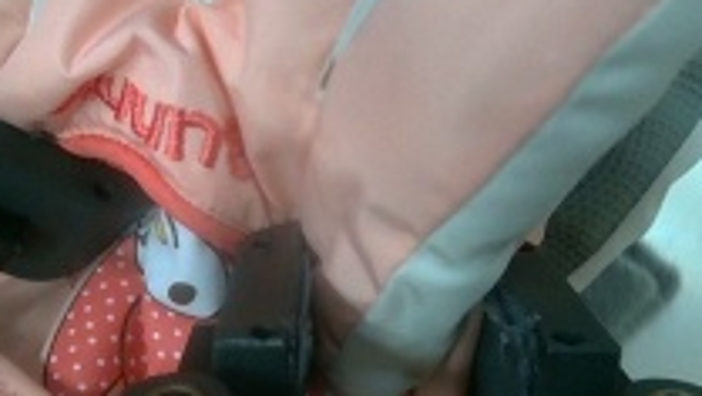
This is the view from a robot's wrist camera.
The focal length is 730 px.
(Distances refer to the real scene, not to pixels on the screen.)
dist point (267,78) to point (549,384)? 0.048 m
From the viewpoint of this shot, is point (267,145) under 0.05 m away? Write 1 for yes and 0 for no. 0
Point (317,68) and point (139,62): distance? 0.022 m
